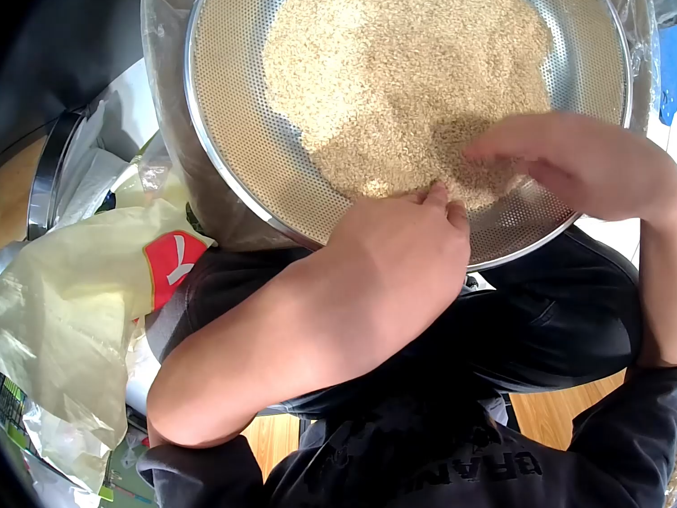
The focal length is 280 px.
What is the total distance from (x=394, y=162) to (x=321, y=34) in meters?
0.146

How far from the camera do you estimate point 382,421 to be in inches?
9.80

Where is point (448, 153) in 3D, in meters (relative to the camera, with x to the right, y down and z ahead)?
(0.102, -0.096, 0.234)

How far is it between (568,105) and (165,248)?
1.305ft

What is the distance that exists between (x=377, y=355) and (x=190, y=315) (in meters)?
0.161

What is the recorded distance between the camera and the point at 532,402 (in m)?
0.626

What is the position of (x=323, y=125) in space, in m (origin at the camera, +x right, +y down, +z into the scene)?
(-0.017, -0.118, 0.234)

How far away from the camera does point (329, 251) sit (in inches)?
5.15

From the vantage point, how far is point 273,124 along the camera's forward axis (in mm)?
236

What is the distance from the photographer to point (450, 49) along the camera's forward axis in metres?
0.189

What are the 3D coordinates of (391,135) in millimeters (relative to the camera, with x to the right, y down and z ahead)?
(48, -115, 245)

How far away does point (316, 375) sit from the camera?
0.382 feet

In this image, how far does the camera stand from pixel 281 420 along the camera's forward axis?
1.100 m

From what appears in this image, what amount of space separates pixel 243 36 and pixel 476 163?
0.251 meters

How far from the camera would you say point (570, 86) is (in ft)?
0.544

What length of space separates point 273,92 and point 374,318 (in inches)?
8.92

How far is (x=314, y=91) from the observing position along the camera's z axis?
21.9cm
